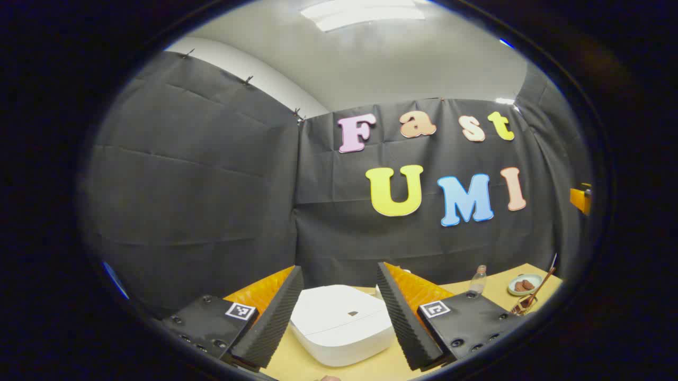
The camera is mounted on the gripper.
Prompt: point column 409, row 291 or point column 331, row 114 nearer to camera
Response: point column 409, row 291

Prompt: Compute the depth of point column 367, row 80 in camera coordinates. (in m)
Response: 2.08

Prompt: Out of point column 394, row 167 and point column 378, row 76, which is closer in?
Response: point column 394, row 167

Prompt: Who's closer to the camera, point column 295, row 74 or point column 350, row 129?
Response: point column 350, row 129

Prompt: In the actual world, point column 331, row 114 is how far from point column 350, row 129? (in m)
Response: 0.29

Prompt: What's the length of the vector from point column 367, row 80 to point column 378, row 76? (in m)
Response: 0.20

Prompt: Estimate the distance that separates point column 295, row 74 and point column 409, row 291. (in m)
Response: 2.92

